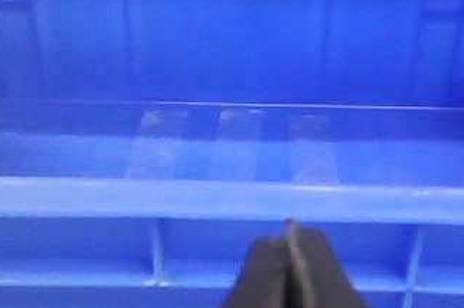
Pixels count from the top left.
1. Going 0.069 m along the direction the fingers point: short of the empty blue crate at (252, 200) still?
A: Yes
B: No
B
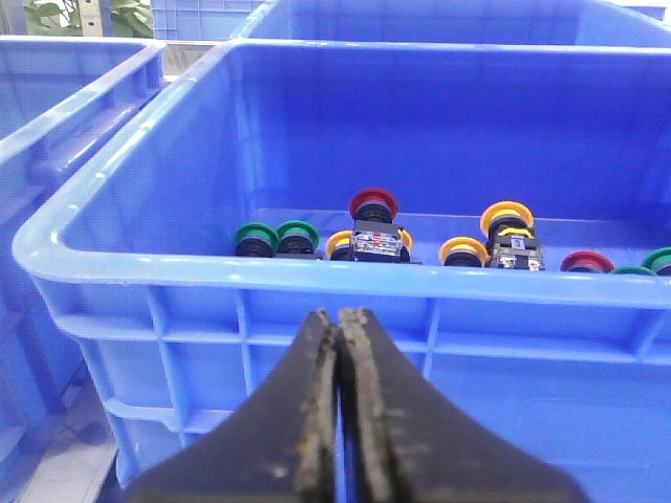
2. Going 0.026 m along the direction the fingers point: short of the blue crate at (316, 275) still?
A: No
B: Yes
B
